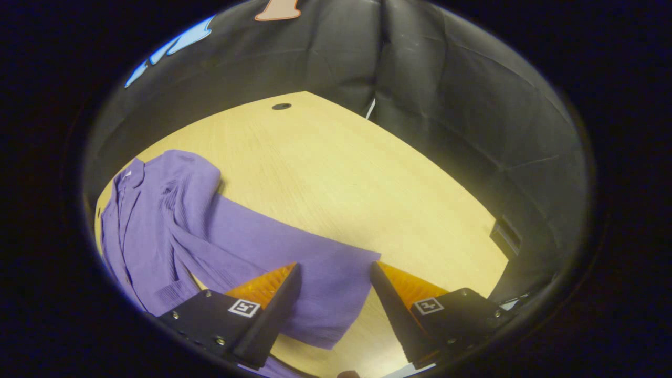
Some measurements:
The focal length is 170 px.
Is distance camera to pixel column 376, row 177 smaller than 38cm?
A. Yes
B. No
A. Yes

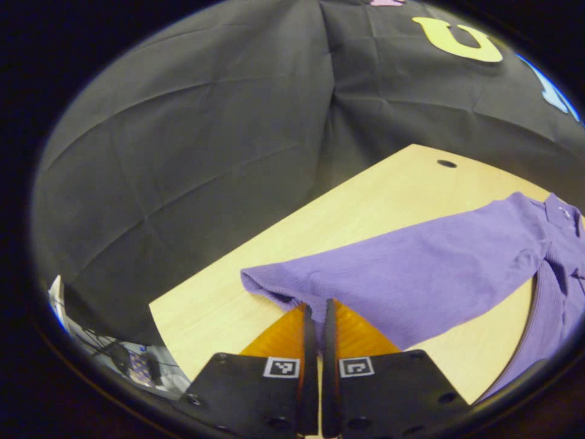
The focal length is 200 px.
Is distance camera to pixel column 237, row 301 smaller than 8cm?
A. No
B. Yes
A. No

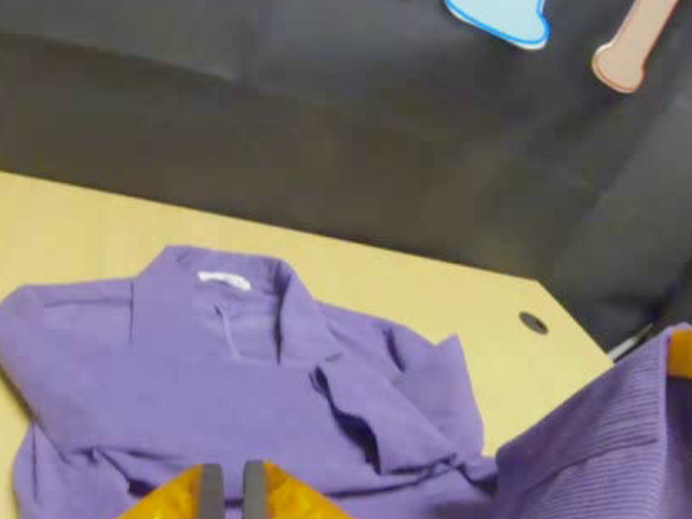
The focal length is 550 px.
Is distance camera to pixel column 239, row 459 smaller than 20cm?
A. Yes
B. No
B. No

